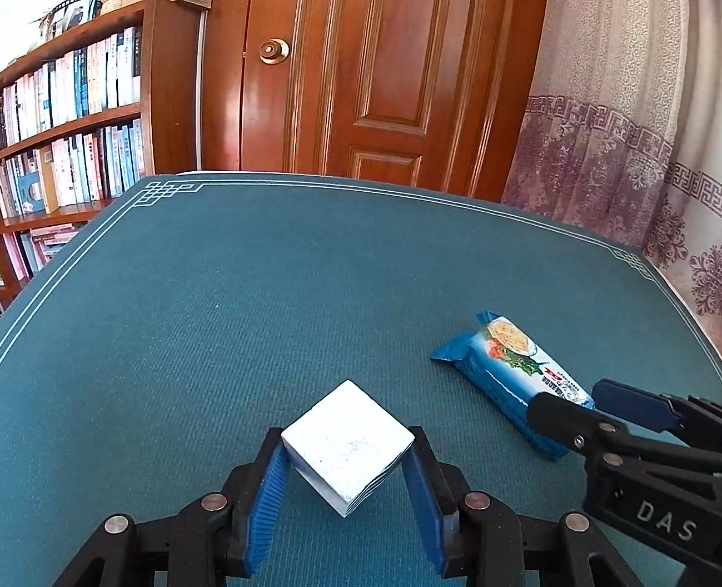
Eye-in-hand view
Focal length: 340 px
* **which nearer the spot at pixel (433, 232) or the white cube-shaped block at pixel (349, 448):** The white cube-shaped block at pixel (349, 448)
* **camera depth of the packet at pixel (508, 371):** 16.2 centimeters
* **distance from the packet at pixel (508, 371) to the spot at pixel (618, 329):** 18.7 centimeters
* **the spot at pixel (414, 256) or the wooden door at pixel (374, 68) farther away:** The wooden door at pixel (374, 68)
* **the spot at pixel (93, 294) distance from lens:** 19.8 centimeters
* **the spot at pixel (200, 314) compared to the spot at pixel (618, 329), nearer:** The spot at pixel (200, 314)
